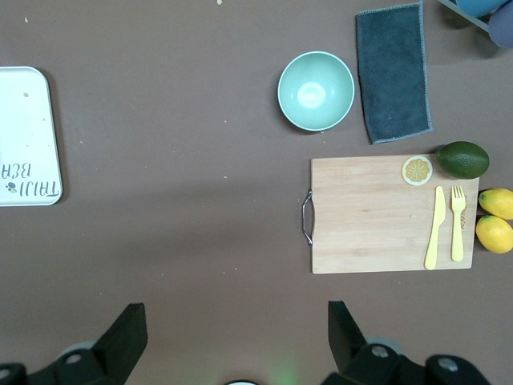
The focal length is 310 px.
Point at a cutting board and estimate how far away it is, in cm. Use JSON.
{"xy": [373, 218], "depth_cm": 62.1}
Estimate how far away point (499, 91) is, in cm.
58.3
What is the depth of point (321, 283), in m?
0.653
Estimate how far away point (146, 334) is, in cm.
14.9
